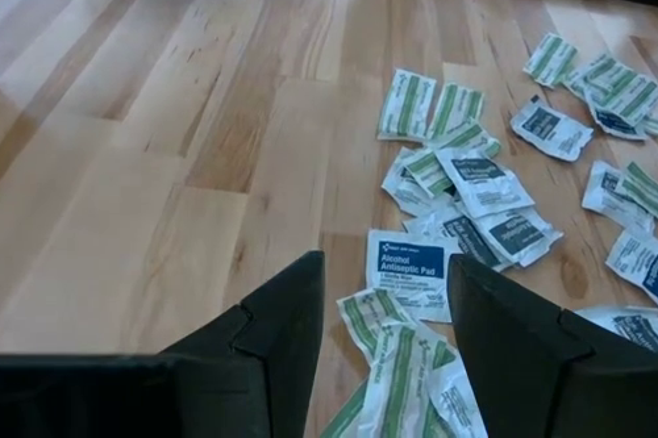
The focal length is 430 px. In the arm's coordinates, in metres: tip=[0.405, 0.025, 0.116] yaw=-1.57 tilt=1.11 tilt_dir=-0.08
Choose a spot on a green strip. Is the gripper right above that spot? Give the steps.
Green strip: at (399, 387)
Spot straight below the gripper: (342, 414)
Error right in the image ≈ 0.024 m
Error up in the image ≈ 0.010 m
Image right, in the arm's axes = (cos(yaw), sin(yaw)) = (cos(-1.57), sin(-1.57)) = (0.001, -1.000)
Image up, in the arm's axes = (-sin(yaw), cos(yaw)) = (1.000, 0.001)
Move = error right × image right + error up × image up = 0.024 × (0.001, -1.000) + 0.010 × (1.000, 0.001) = (0.010, -0.024) m
Goal = tip + move = (0.405, 0.025) + (0.010, -0.024) = (0.415, 0.001) m
Distance to move = √(0.010² + (-0.024)²) = 0.026 m
Lined up (within 0.02 m)? 0.026 ≥ 0.02, so no
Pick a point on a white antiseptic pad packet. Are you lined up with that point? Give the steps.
White antiseptic pad packet: at (645, 261)
Spot straight below the gripper: (342, 414)
Error right in the image ≈ 0.189 m
Error up in the image ≈ 0.096 m
Image right, in the arm's axes = (cos(yaw), sin(yaw)) = (cos(-1.57), sin(-1.57)) = (0.001, -1.000)
Image up, in the arm's axes = (-sin(yaw), cos(yaw)) = (1.000, 0.001)
Move = error right × image right + error up × image up = 0.189 × (0.001, -1.000) + 0.096 × (1.000, 0.001) = (0.096, -0.189) m
Goal = tip + move = (0.405, 0.025) + (0.096, -0.189) = (0.501, -0.164) m
Distance to move = √(0.096² + (-0.189)²) = 0.212 m
Lined up (within 0.02 m)? 0.212 ≥ 0.02, so no
